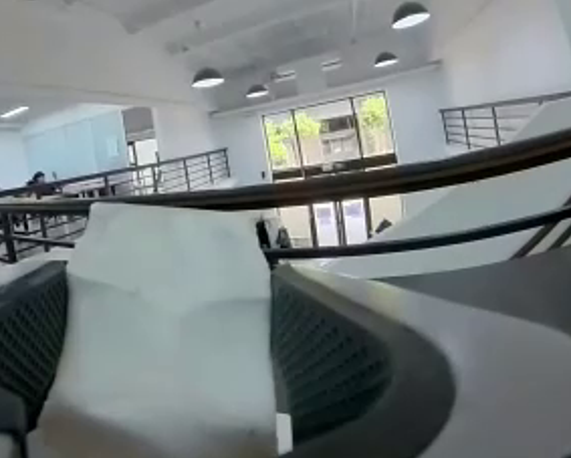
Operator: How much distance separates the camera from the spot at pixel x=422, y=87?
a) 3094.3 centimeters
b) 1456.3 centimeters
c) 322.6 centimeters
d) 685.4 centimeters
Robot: d
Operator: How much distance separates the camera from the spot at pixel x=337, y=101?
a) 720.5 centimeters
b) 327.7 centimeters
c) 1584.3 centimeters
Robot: a
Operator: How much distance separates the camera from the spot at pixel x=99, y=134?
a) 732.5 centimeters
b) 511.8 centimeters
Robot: b
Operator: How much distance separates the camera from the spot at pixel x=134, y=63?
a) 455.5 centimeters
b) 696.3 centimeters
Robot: a
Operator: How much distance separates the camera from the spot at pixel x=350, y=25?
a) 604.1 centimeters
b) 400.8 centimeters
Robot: a
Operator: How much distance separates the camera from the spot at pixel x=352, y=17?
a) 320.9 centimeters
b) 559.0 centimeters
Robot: b
